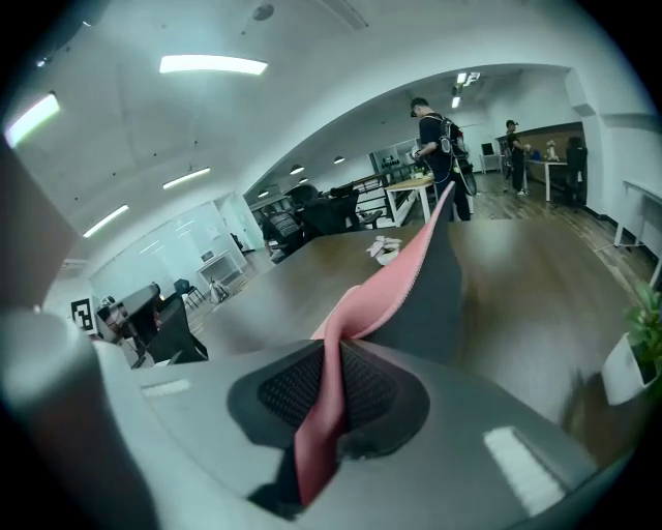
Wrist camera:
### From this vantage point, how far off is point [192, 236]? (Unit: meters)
That's 3.454 meters.

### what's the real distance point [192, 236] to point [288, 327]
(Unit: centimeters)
Just about 497.7 centimeters.

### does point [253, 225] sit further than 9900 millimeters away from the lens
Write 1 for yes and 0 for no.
0

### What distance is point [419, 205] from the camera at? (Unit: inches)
I'd say 125.3 inches.

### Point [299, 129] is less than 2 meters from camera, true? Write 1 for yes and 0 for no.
0

